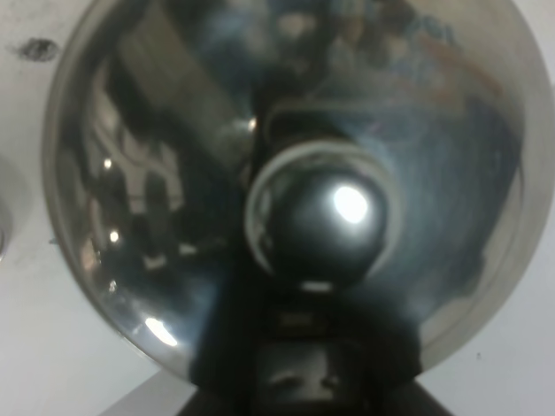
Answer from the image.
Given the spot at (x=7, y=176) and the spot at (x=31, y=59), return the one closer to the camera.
Should be the spot at (x=31, y=59).
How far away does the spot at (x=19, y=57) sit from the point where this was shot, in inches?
Close to 6.9 inches.
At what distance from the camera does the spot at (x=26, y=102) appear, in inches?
Estimated at 7.3 inches.
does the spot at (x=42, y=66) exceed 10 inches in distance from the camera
No.
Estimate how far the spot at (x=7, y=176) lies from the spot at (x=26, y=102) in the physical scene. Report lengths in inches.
Best guess: 1.3 inches.
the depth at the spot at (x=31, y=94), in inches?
The camera is 7.3 inches from the spot at (x=31, y=94).
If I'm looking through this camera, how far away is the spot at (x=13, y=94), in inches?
Somewhere near 7.2 inches.
